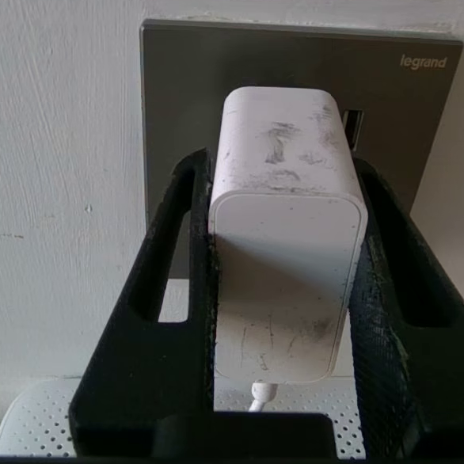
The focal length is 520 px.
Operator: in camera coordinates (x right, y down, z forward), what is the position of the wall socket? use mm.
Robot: 50, -27, 148
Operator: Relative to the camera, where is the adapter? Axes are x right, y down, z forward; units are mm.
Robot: 11, 8, 100
